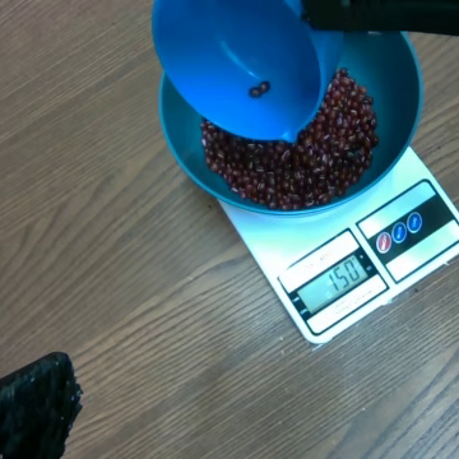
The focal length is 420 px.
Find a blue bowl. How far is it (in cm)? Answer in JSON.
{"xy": [378, 58], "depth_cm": 29.6}
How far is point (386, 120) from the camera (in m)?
0.297
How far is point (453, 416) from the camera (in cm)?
30.3
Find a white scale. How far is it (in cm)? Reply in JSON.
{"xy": [342, 256], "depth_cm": 31.9}
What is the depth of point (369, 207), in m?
0.324
